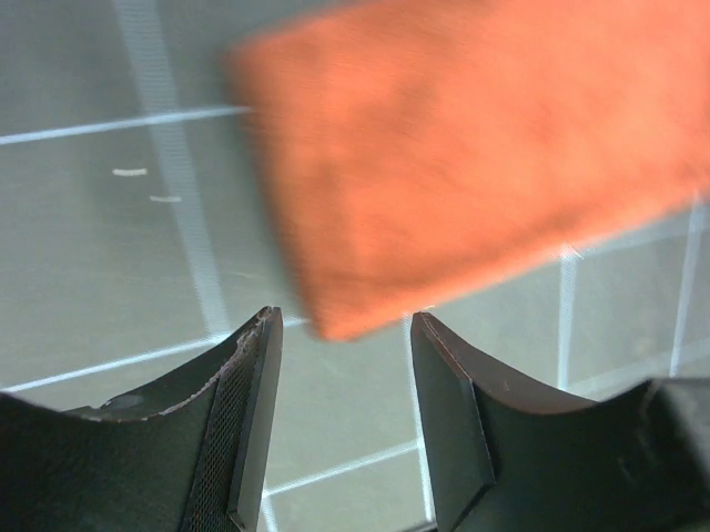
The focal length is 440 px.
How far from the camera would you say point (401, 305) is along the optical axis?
0.785 feet

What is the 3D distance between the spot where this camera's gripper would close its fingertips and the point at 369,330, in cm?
9.8

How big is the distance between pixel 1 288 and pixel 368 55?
0.191 meters

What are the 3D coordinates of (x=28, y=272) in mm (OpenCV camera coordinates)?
(-143, 2, 188)

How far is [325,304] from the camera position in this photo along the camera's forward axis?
0.748 feet

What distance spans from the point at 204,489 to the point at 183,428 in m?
0.016

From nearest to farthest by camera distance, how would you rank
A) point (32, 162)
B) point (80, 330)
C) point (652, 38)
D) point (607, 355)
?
point (32, 162) < point (80, 330) < point (652, 38) < point (607, 355)

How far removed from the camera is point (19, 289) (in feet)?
0.621

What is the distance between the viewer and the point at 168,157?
190mm

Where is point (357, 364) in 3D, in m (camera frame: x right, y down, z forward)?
(0.001, 0.055, 0.251)

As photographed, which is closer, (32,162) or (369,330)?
(32,162)

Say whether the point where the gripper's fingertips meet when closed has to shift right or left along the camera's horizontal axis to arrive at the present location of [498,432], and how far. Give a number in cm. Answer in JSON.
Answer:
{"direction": "right", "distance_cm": 2.5}

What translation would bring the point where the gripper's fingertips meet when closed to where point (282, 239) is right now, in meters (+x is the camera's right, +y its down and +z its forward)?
(-0.033, -0.032, 0.067)

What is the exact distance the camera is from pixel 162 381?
8.6cm

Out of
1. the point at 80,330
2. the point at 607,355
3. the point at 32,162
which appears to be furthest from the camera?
the point at 607,355

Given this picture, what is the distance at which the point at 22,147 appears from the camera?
17.4cm

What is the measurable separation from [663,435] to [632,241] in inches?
11.55

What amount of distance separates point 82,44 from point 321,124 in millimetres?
99

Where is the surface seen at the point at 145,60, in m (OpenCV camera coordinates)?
(-0.086, -0.085, 0.177)

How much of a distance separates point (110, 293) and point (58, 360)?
0.042 m

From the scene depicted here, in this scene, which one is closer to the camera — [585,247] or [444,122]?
[444,122]

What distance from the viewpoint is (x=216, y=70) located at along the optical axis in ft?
0.607

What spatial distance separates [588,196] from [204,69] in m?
0.215

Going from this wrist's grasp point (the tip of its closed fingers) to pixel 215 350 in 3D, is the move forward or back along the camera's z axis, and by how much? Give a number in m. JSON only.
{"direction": "back", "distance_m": 0.045}

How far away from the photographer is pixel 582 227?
25.8 centimetres

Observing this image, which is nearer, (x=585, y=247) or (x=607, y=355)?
(x=585, y=247)

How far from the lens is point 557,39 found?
0.720 ft
